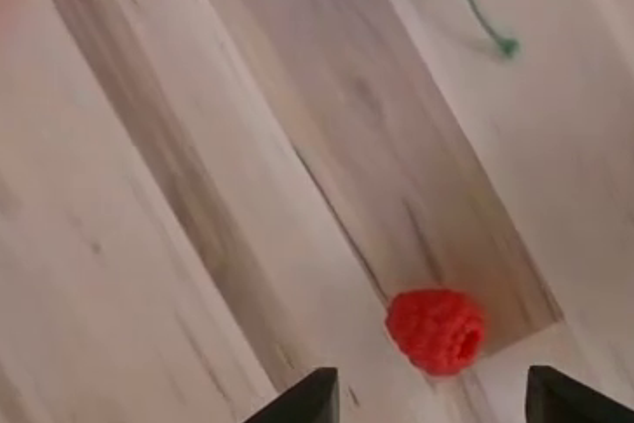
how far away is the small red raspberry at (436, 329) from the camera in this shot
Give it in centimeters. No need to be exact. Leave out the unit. 14
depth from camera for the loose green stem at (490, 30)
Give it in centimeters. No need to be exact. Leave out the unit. 15
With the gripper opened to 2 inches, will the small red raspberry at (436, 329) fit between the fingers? Yes
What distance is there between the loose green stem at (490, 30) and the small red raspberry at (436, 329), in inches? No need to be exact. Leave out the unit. 3
